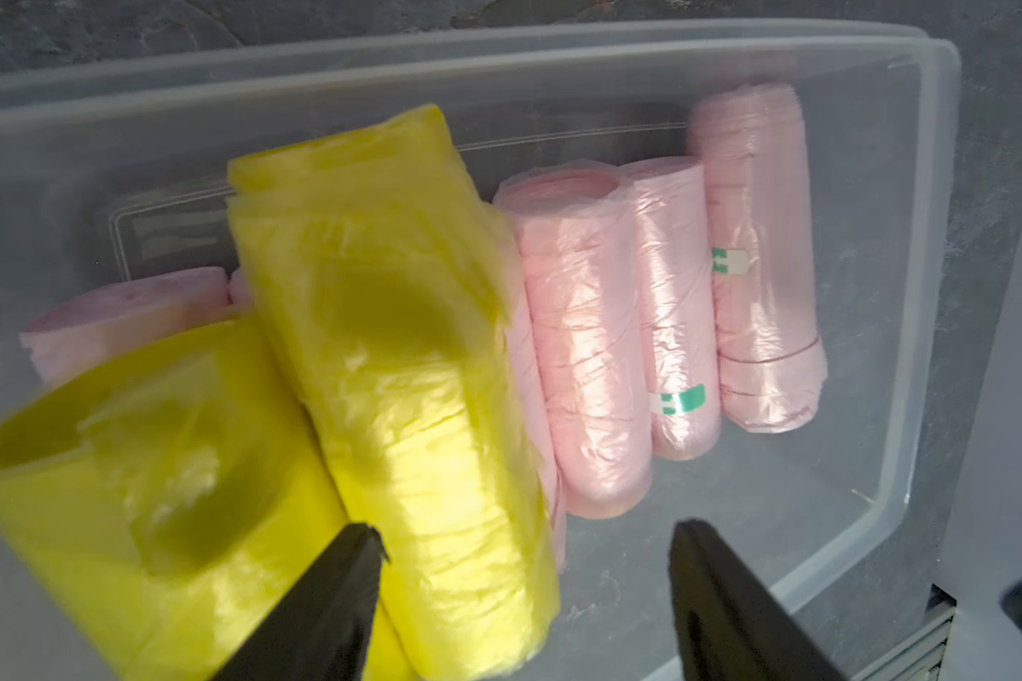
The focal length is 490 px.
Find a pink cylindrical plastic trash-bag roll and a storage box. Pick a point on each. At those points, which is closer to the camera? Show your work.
Pink cylindrical plastic trash-bag roll: pixel (744, 124), depth ≈ 19.9 cm
Storage box: pixel (14, 190), depth ≈ 14.0 cm
Comparison: 14.0 < 19.9
Closer to the camera: storage box
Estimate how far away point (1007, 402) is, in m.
0.46
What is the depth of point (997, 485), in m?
0.48
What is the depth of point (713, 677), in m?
0.08
